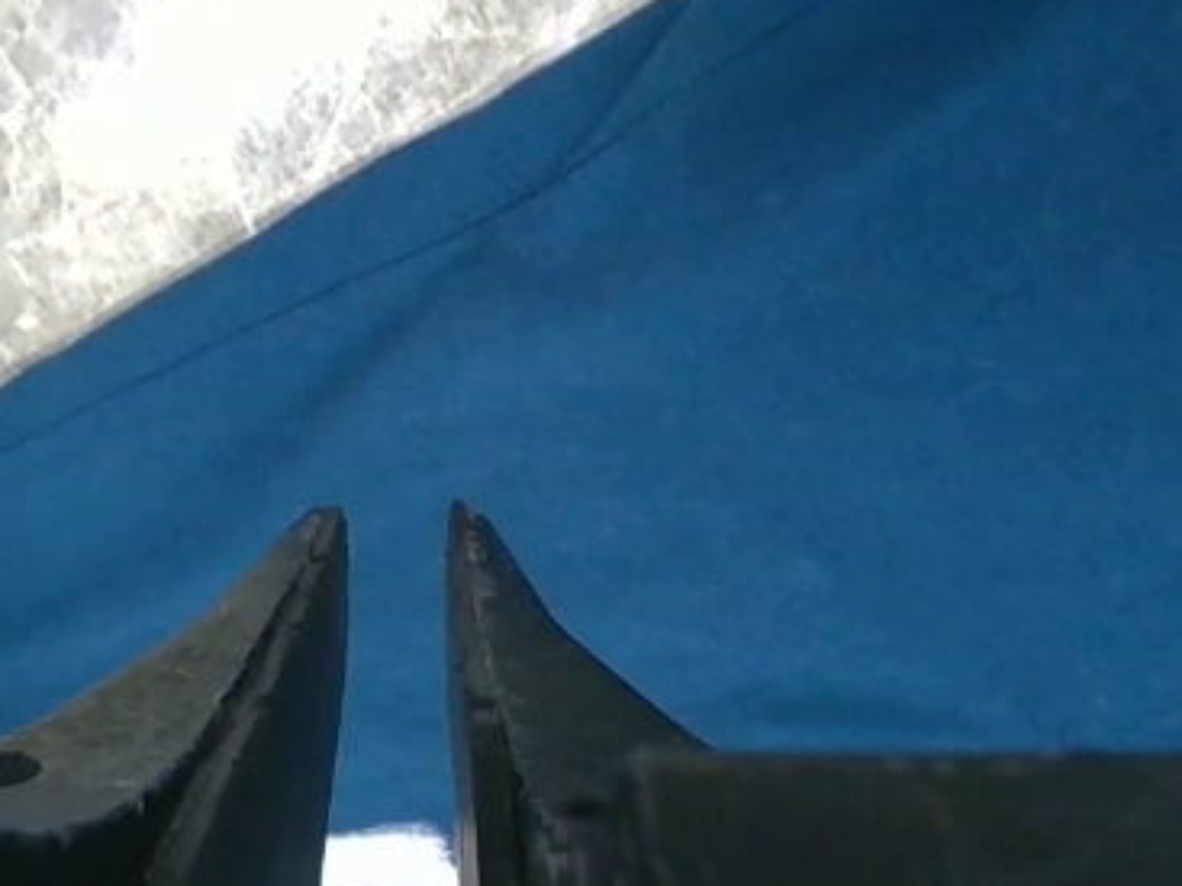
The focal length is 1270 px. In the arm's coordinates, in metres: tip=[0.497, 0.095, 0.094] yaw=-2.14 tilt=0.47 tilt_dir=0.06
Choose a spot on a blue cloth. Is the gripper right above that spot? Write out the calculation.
Blue cloth: pixel (922, 333)
Where the gripper would land: (540, 289)
Error right in the image: about 0.061 m
Error up in the image: about 0.000 m
Image right, in the arm's axes = (cos(yaw), sin(yaw)) = (cos(-2.14), sin(-2.14)) = (-0.539, -0.842)
Image up, in the arm's axes = (-sin(yaw), cos(yaw)) = (0.842, -0.539)
Move = error right * image right + error up * image up = 0.061 * (-0.539, -0.842) + 0.000 * (0.842, -0.539) = (-0.033, -0.051) m
New position = tip + move = (0.497, 0.095) + (-0.033, -0.051) = (0.464, 0.044) m
Distance to move = sqrt((-0.033)^2 + (-0.051)^2) = 0.061 m
Lined up (within 0.02 m)? 0.061 >= 0.02, so no
